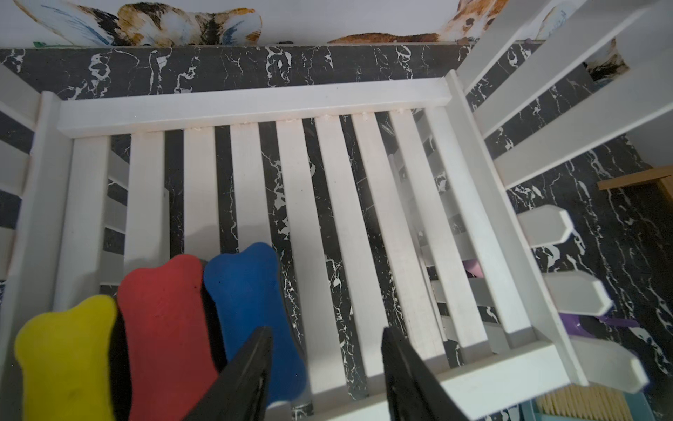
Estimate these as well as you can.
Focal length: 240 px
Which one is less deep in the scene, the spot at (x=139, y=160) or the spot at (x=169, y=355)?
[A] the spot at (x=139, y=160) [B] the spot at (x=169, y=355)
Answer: [B]
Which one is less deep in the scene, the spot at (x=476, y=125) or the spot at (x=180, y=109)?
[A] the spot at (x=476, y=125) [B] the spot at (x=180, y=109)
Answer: [B]
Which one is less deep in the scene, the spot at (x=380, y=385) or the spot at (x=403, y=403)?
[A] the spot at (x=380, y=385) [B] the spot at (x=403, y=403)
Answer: [B]
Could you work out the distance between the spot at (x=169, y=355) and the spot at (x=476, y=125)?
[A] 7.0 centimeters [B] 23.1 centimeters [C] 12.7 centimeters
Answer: [B]
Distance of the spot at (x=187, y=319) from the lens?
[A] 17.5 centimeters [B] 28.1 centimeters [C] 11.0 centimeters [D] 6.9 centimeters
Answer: [C]
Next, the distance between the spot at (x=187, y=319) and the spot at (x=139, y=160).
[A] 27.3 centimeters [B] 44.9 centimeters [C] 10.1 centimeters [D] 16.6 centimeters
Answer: [C]
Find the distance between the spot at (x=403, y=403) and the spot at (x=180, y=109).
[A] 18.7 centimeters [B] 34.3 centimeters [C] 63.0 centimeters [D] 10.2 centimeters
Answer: [A]
